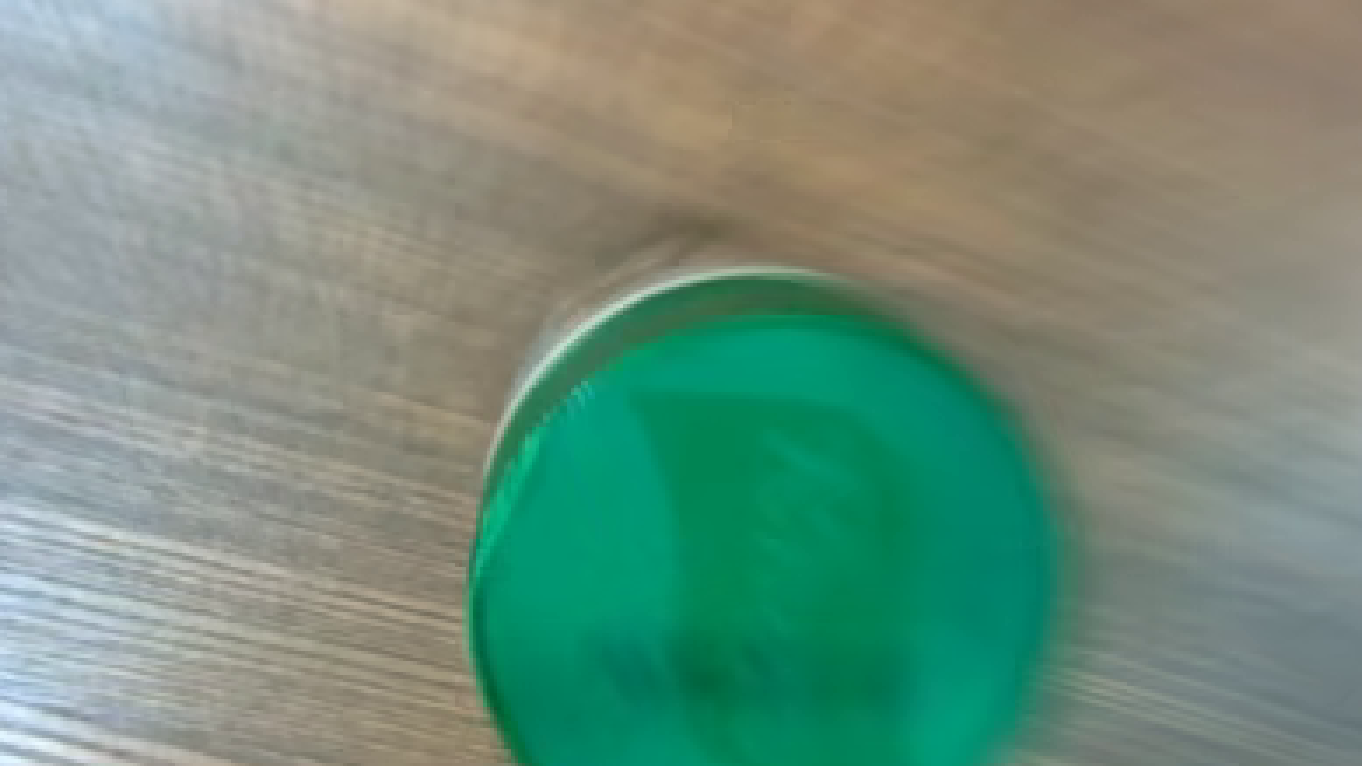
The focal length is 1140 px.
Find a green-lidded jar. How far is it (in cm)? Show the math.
Position in the image: (765, 596)
Opposite edges: (470, 570), (1059, 570)
Span in the image = 1059 - 470 = 589 px
Actual span ≈ 6.8 cm
Depth = focal length * actual span / span in the image = 1140 * 6.8 / 589 = 13.2 cm
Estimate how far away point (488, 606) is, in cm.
12.8
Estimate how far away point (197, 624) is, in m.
0.21
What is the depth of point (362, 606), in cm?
21.1
